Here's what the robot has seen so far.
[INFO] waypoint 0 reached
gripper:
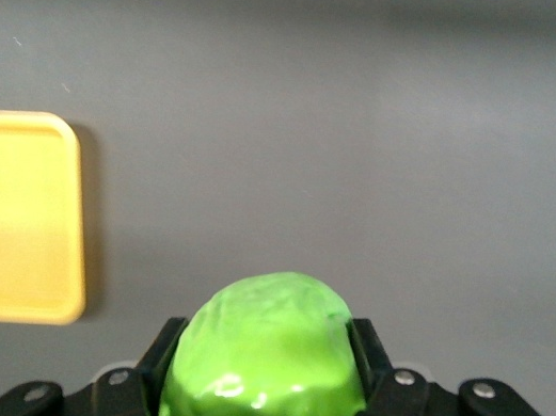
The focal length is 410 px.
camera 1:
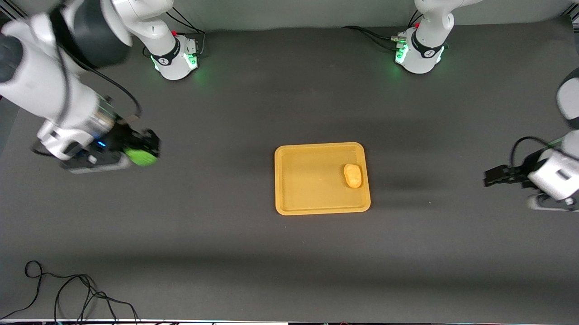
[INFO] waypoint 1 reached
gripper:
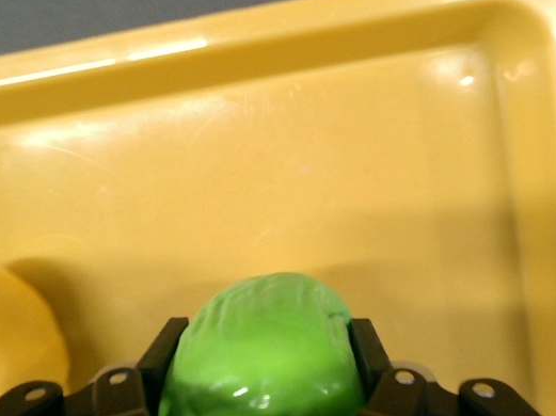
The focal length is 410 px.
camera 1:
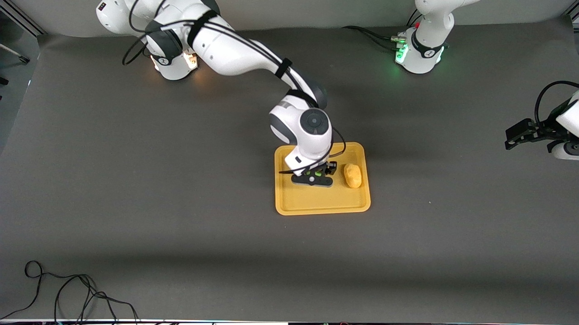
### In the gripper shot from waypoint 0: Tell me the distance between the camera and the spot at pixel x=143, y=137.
Approximately 52cm.

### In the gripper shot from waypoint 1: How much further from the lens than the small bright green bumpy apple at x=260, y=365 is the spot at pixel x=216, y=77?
Approximately 8cm.

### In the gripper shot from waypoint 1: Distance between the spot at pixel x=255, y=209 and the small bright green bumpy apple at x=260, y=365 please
Approximately 10cm.

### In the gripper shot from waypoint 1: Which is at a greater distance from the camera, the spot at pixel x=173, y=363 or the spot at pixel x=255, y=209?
The spot at pixel x=255, y=209.

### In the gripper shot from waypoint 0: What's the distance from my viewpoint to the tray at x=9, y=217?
Approximately 55cm.

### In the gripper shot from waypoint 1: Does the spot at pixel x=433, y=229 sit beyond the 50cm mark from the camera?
Nope.

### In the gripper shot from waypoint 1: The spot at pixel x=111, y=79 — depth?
Approximately 19cm.

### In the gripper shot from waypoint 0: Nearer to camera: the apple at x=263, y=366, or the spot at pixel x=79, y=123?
The apple at x=263, y=366.

